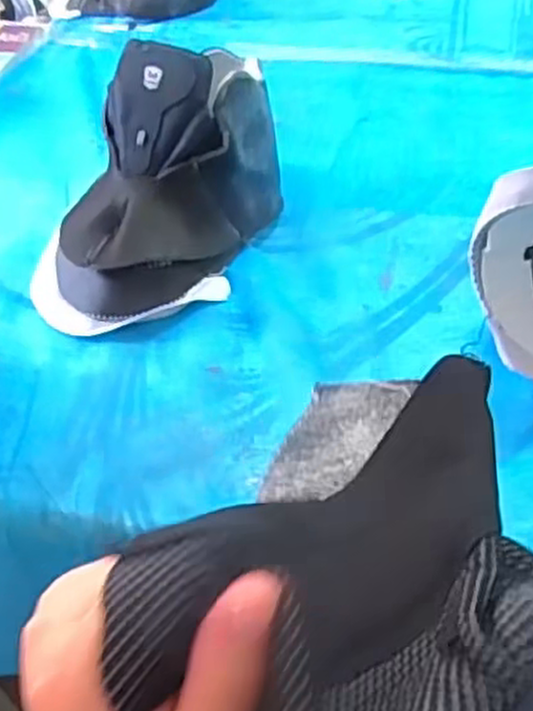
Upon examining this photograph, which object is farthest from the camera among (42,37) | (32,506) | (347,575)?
(42,37)

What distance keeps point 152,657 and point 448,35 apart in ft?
3.392

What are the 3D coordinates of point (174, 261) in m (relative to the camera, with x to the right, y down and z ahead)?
(-0.082, -0.083, 0.682)

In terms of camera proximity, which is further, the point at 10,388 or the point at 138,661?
the point at 10,388

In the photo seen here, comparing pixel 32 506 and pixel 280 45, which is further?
pixel 280 45

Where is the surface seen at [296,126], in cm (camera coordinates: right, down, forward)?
(3.4, -25.9, 89.2)

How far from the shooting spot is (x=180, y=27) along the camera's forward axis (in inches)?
44.34

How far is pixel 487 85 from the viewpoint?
37.11 inches

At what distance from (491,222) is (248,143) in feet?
0.811

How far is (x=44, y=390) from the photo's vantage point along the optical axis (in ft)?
2.073

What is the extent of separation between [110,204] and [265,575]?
1.848ft

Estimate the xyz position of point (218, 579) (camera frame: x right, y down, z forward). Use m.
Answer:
(-0.012, 0.054, 0.182)

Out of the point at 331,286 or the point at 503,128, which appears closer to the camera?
the point at 331,286

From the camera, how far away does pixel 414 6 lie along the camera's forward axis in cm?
112.0

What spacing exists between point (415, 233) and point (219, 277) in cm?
19.8

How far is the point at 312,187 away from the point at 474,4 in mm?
498

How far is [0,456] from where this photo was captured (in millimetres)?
585

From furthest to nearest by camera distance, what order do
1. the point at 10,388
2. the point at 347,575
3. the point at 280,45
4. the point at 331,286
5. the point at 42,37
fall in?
the point at 42,37 → the point at 280,45 → the point at 331,286 → the point at 10,388 → the point at 347,575

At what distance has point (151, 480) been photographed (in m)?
0.553

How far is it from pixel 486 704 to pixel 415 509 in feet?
0.257

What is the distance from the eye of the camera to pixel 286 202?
0.787 metres

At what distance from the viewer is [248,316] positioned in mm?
672

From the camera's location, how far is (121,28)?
3.765 feet
